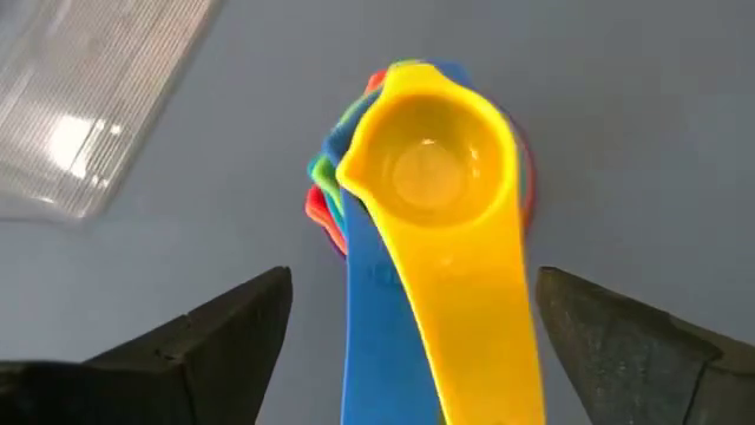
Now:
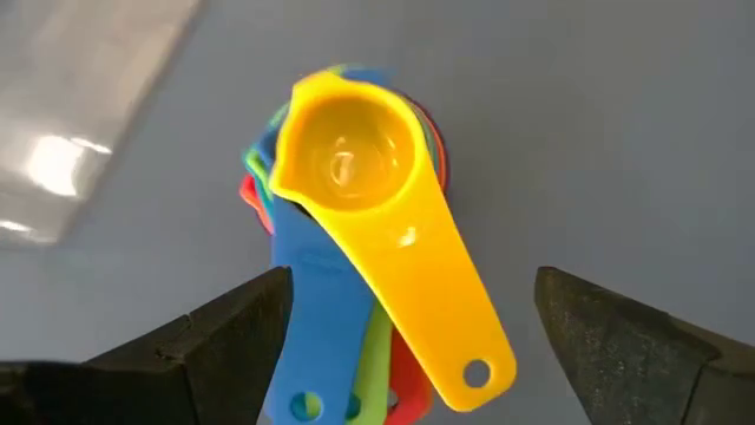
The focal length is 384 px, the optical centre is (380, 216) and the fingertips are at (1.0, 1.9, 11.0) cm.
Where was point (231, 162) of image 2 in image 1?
[279, 144]
